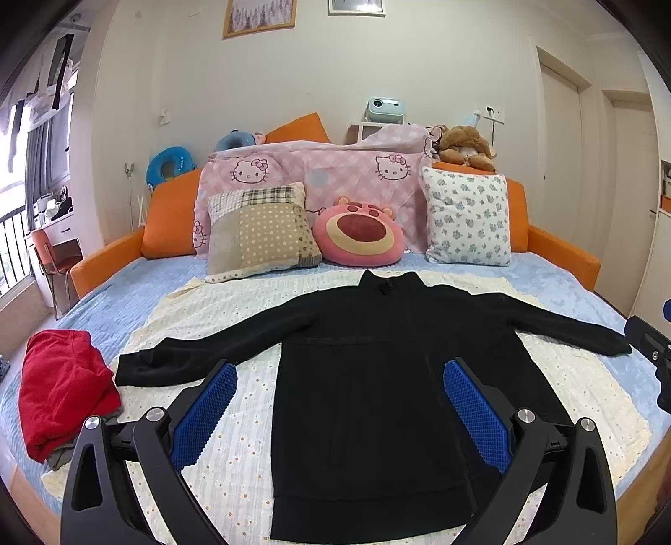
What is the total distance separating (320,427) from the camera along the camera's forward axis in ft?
1.090

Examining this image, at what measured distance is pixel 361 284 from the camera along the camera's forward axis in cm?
75.1

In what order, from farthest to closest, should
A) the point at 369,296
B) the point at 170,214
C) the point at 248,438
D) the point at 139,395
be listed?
the point at 170,214, the point at 369,296, the point at 139,395, the point at 248,438

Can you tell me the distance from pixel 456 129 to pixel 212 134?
1341 millimetres

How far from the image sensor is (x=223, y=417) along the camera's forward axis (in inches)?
13.90

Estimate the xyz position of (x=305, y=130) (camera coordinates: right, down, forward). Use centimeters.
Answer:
(-16.7, -79.8, 111.4)

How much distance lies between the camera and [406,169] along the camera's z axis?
1.048 meters

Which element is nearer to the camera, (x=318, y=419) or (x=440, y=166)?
(x=318, y=419)

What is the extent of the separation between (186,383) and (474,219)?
3.521 feet

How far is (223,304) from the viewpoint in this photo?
0.675 meters

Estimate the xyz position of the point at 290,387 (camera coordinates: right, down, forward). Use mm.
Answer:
(-78, 162, 399)

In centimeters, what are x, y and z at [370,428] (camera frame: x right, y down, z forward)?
(4.6, 19.7, 32.6)

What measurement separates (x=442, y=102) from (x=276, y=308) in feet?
4.700

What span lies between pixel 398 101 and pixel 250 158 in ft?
2.600

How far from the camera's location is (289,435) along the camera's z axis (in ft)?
1.041

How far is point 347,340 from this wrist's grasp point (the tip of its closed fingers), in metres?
0.380

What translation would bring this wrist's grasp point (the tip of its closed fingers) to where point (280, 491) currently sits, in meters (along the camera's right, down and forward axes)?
(-0.071, 0.214, 0.110)

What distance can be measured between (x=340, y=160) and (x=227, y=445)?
1.062 meters

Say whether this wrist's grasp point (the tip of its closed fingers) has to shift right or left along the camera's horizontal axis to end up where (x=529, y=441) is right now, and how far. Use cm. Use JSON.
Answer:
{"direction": "right", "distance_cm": 5.8}

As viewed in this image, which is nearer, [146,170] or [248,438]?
[248,438]

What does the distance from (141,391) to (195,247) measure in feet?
2.540

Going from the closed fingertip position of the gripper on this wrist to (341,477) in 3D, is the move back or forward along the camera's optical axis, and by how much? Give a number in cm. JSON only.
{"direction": "forward", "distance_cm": 13.0}

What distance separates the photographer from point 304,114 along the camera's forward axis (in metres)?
1.138

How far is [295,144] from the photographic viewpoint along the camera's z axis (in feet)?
3.381

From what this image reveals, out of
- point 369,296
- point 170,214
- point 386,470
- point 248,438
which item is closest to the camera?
point 386,470

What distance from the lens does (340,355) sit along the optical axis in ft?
1.530

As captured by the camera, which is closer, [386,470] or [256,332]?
[386,470]
